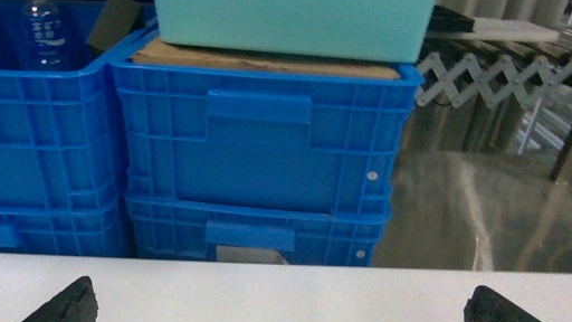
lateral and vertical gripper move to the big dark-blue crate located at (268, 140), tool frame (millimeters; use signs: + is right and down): (15, 117)
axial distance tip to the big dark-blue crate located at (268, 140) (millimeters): 363
